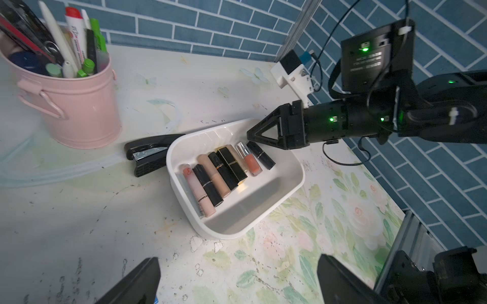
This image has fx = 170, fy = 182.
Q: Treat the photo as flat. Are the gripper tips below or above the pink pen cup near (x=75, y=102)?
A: The gripper tips appear below the pink pen cup near (x=75, y=102) in the photo.
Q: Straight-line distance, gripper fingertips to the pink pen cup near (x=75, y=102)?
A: The fingertips are 0.244 m from the pink pen cup near (x=75, y=102).
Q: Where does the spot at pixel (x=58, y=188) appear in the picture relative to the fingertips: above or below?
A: The spot at pixel (x=58, y=188) appears above the fingertips in the picture.
